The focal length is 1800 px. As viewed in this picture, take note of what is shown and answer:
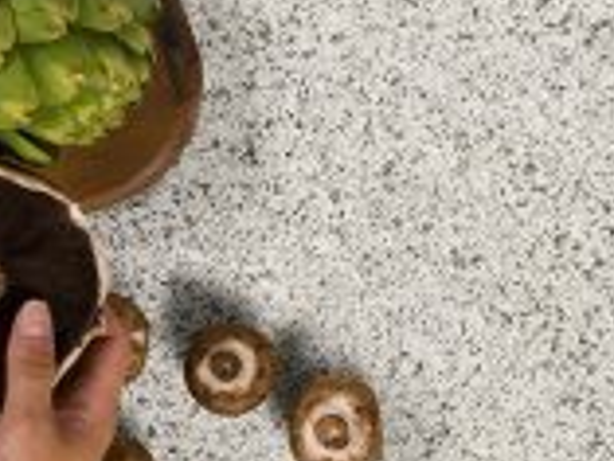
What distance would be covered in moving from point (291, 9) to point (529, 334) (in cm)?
22

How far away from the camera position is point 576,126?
3.13 feet

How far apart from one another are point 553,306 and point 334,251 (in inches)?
4.8

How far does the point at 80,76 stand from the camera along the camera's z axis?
0.76m

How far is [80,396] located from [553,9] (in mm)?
351

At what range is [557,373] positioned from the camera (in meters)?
0.96

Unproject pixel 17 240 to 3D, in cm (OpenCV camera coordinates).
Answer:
(-11, 0, 73)

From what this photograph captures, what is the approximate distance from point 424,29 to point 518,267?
0.45 ft

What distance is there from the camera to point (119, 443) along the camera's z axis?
3.15 feet

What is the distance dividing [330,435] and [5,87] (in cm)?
28

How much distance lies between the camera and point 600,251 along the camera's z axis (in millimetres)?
954

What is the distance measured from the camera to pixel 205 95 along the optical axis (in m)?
0.97

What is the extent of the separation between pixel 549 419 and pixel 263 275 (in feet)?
0.56

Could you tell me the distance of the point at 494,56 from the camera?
3.15 feet

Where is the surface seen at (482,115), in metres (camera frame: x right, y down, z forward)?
(0.09, -0.06, 0.96)

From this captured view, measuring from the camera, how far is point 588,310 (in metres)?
0.95

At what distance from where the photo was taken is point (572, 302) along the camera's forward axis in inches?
37.6

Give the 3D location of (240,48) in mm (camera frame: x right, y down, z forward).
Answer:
(-35, -97, 972)
